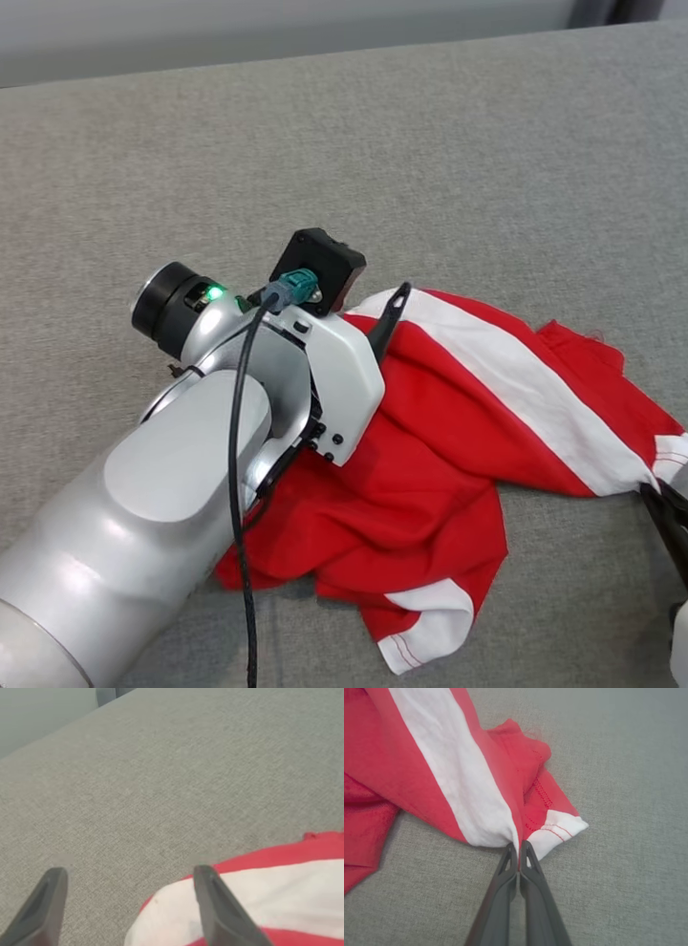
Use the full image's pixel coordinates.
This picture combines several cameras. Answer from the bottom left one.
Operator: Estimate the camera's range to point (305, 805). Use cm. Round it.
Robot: 23 cm
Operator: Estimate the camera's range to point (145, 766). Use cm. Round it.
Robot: 27 cm
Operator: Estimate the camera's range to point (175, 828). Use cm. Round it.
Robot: 22 cm
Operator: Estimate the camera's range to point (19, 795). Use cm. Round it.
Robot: 25 cm
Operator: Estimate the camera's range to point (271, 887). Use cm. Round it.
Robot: 14 cm
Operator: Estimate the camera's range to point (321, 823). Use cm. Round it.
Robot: 22 cm
